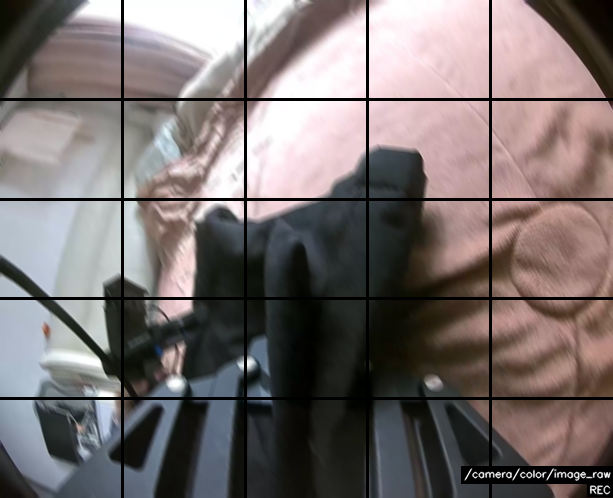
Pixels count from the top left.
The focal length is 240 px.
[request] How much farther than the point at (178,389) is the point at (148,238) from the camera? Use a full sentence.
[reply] Measured from the camera, the point at (148,238) sits behind the point at (178,389) by 41.5 inches.
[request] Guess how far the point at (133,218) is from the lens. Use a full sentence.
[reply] The distance from the camera to the point at (133,218) is 44.0 inches.
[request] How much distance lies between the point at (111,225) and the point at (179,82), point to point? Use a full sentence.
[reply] Between the point at (111,225) and the point at (179,82), the distance is 37.6 inches.
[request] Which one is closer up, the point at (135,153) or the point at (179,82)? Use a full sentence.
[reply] Comparing how far the point at (135,153) and the point at (179,82) are from the camera, the nearer is the point at (179,82).
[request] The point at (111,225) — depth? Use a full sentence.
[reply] The distance between the lens and the point at (111,225) is 40.3 inches.
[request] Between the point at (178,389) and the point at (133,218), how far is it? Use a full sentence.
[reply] distance from the point at (133,218) to the point at (178,389) is roughly 56.2 inches
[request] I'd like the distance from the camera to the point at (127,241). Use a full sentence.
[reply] The distance from the camera to the point at (127,241) is 41.5 inches.
